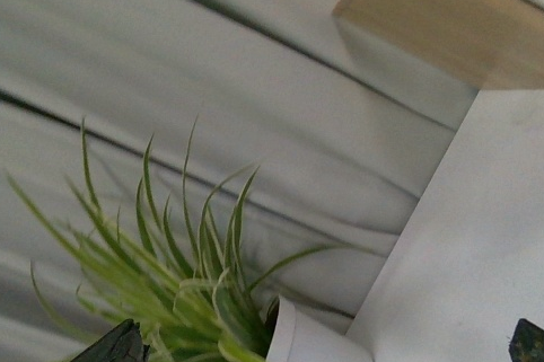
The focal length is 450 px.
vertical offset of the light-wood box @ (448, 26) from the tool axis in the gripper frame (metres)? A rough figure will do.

0.04 m up

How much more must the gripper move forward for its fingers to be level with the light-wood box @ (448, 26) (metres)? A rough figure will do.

0.33 m

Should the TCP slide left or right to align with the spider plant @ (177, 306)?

Left

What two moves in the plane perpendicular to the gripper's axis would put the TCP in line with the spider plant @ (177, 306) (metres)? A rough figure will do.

0.11 m left, then 0.21 m down

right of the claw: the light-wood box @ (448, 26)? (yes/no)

Yes

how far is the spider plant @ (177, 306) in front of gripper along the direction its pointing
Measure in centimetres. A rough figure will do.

28 cm

